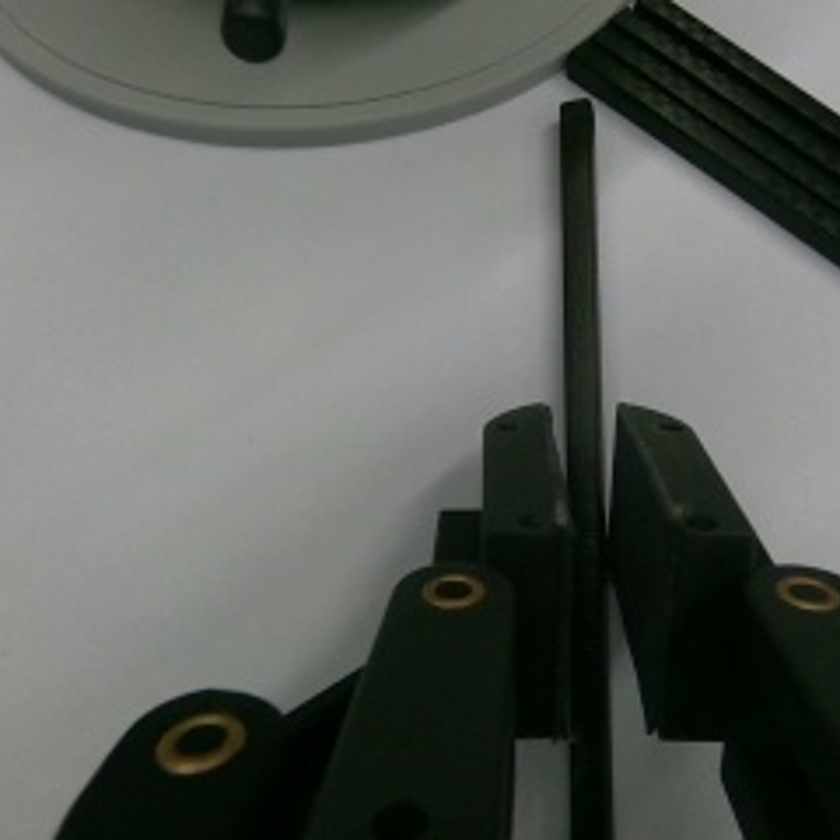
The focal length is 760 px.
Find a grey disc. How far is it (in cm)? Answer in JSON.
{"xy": [393, 64], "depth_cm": 14.6}
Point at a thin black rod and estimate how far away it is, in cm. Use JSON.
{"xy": [579, 169], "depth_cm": 13.6}
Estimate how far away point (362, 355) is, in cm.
12.3
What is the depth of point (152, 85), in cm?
14.3
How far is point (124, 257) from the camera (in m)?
0.131
